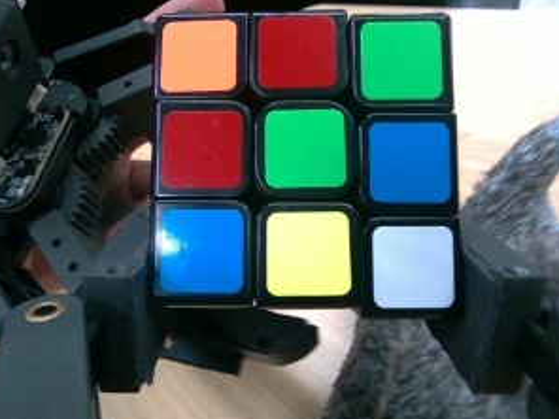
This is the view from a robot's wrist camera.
Question: does point column 429, row 234 sit closer to the lens than point column 74, row 187 does
True or false?
Answer: true

Question: Estimate depth: point column 327, row 93.
Answer: approx. 0.077 meters

Question: If I'm looking through this camera, how far away is point column 250, row 95?
Answer: approx. 0.078 meters

